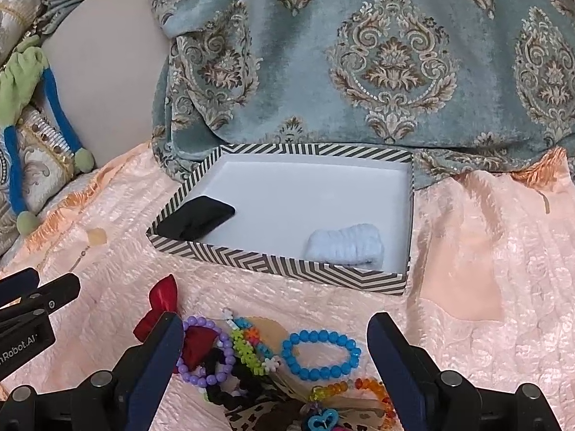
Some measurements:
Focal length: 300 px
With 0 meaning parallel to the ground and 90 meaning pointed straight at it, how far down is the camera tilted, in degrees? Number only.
39
